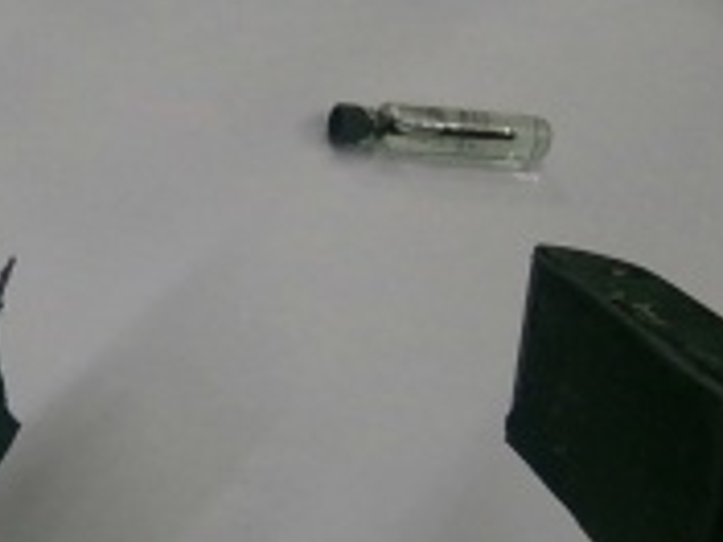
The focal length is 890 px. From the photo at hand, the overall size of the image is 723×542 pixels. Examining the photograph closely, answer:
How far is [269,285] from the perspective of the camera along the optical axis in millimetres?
164

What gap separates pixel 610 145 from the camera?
0.235m

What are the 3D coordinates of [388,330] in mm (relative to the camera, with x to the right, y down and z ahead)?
(4, 11, 172)

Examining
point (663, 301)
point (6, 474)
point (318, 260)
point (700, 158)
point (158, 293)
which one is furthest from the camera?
point (700, 158)

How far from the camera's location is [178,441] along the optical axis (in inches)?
5.48

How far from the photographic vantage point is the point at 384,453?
6.14 inches

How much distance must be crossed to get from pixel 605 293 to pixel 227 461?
0.071m

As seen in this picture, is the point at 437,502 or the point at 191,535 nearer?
the point at 191,535

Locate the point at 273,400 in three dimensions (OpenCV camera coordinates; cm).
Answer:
(-1.5, 2.2, 15.2)

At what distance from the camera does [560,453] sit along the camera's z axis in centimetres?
9.9

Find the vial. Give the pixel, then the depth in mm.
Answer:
(445,137), 199 mm

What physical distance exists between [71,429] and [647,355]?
3.33 inches

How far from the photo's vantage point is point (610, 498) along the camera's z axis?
0.301ft

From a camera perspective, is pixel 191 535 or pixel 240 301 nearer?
pixel 191 535

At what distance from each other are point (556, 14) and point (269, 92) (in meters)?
0.101

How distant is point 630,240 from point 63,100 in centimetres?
13.0

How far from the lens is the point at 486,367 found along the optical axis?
177mm

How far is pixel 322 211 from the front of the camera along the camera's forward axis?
18.1cm
